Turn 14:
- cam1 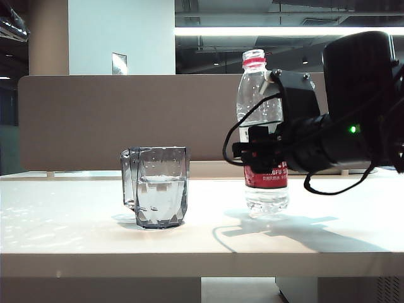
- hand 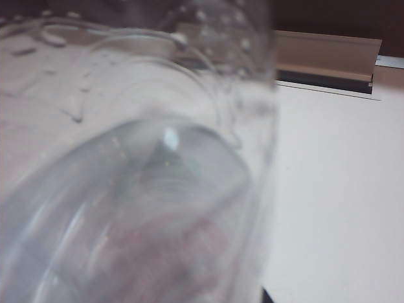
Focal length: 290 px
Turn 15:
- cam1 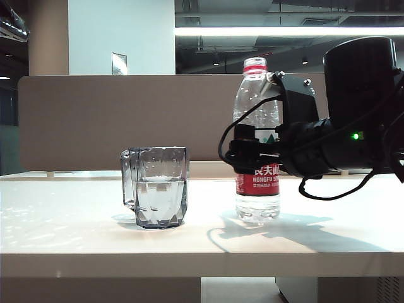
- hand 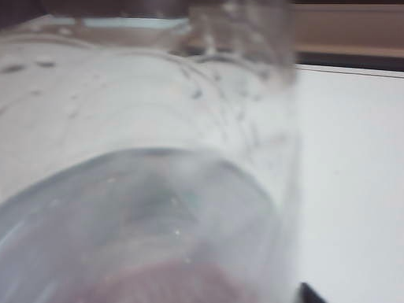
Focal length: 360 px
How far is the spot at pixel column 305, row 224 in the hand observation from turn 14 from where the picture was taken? I'd estimate 227 millimeters.
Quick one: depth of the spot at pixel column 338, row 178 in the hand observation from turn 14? The spot at pixel column 338, row 178 in the hand observation from turn 14 sits about 271 millimeters away.
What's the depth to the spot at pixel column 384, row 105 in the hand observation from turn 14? The depth is 392 millimeters.
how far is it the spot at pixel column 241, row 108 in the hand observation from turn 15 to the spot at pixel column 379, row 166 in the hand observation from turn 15 166 millimeters or so.
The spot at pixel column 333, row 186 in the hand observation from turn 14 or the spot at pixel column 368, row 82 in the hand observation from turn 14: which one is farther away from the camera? The spot at pixel column 368, row 82 in the hand observation from turn 14 is the more distant one.
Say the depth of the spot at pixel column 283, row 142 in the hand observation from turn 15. Roughly 329 millimeters.
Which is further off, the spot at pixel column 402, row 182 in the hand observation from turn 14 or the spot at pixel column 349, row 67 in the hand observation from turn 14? The spot at pixel column 349, row 67 in the hand observation from turn 14, by depth.
